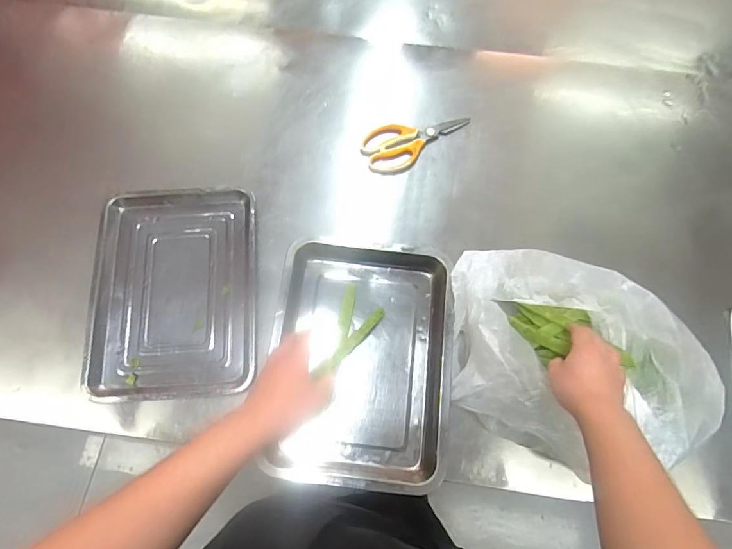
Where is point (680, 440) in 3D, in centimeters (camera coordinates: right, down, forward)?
(40.3, 21.3, 57.1)

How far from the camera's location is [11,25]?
2.797 feet

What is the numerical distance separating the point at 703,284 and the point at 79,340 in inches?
39.81

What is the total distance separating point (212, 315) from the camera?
27.52 inches

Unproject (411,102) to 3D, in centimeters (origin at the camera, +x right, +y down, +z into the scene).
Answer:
(8.5, -32.3, 82.9)

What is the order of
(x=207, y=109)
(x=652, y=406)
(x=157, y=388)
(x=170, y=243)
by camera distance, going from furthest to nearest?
(x=207, y=109) → (x=170, y=243) → (x=157, y=388) → (x=652, y=406)

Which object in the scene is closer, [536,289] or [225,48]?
[536,289]

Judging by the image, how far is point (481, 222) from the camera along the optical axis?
744 mm

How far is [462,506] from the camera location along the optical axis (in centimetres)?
139.2

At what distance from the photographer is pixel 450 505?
140.0 cm

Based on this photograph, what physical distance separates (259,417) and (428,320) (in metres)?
0.336

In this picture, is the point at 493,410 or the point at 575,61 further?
the point at 575,61

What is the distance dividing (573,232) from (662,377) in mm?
276

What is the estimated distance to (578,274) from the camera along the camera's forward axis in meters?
0.658

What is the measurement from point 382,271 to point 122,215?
0.448m

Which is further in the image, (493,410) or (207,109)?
(207,109)

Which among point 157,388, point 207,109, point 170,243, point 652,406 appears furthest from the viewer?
point 207,109

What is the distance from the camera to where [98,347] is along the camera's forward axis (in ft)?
2.185

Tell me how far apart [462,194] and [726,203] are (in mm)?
439

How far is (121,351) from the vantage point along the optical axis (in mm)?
677

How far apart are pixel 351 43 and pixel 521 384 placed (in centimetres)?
71.6

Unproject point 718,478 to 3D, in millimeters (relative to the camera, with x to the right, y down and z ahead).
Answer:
(524, 303, 664)

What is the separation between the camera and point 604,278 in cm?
66.4
